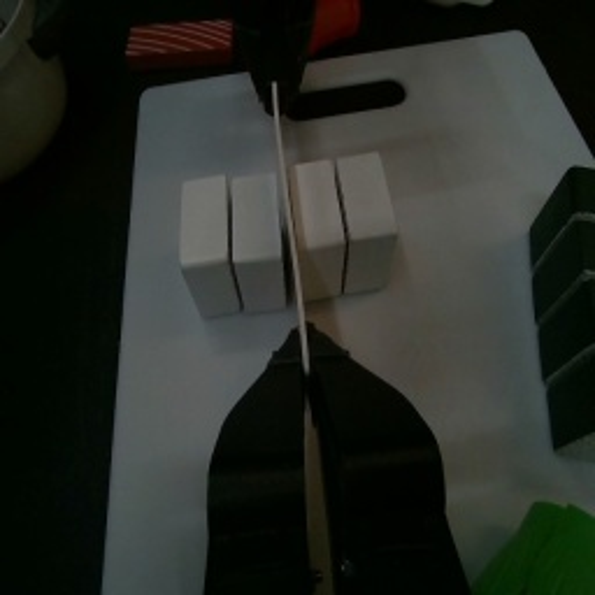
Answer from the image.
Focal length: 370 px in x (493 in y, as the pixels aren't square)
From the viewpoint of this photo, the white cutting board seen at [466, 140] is 20.8 cm away.
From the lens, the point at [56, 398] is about 16.4 cm away.
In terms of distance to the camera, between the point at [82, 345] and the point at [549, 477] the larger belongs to the point at [82, 345].
